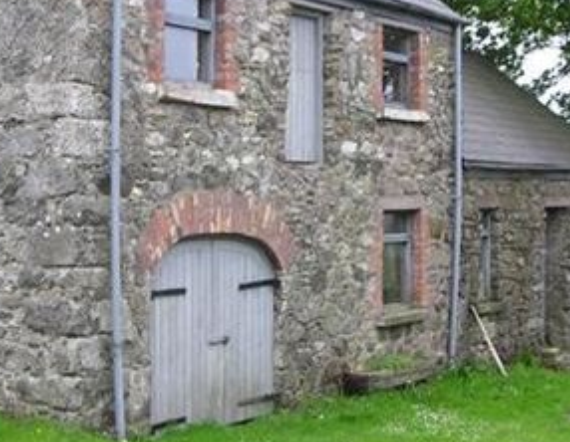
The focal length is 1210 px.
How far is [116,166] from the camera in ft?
37.9

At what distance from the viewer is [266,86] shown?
13853mm

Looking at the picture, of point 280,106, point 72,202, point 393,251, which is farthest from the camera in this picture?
point 393,251

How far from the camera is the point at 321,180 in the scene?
1490 centimetres

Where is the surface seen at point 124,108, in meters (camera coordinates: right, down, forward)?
(-1.57, -1.10, 11.82)

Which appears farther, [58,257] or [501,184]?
[501,184]

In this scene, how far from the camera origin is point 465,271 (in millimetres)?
18500

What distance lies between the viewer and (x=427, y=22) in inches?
678

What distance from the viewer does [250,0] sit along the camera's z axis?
1357 centimetres

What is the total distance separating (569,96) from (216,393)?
19.0 m

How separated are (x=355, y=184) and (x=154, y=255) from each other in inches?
166

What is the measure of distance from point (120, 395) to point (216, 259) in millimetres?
2213

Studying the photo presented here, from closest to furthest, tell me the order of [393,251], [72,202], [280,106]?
[72,202]
[280,106]
[393,251]

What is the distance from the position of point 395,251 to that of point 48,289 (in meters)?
6.53

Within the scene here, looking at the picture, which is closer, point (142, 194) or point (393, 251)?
point (142, 194)

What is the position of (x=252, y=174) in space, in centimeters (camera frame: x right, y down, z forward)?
(-37, -53, 1362)

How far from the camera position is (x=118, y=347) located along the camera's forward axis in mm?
11596

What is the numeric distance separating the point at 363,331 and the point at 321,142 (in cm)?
257

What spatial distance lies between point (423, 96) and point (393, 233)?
77.8 inches

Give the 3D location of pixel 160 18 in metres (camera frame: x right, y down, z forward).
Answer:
(-1.26, -2.05, 12.22)

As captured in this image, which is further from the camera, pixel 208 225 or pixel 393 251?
pixel 393 251

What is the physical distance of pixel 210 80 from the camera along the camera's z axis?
1323 centimetres

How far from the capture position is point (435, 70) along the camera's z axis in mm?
17326
